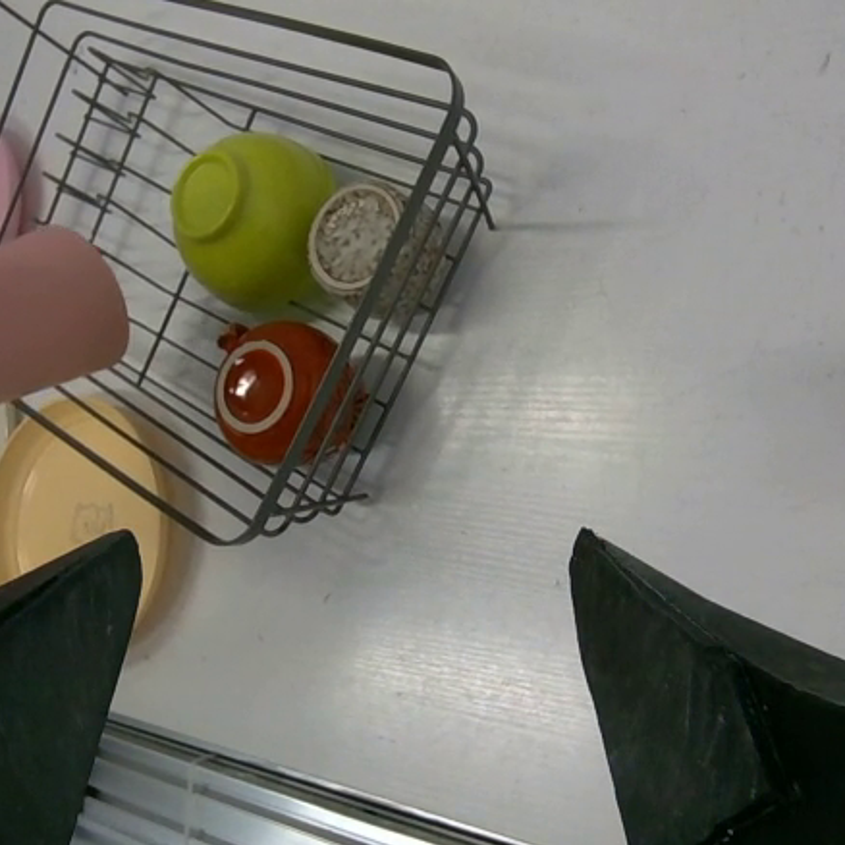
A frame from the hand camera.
<question>Can you tell me the distance from the gripper's fingers to the lime-green bowl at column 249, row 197 in inches?</question>
<answer>~13.0 inches</answer>
<question>Relative to the gripper, how far over to the left or right is the salmon-pink tumbler in inches?</question>
<answer>6.9 inches to the left</answer>
<question>Range to the salmon-pink tumbler in inches?</question>
<answer>~15.3 inches</answer>
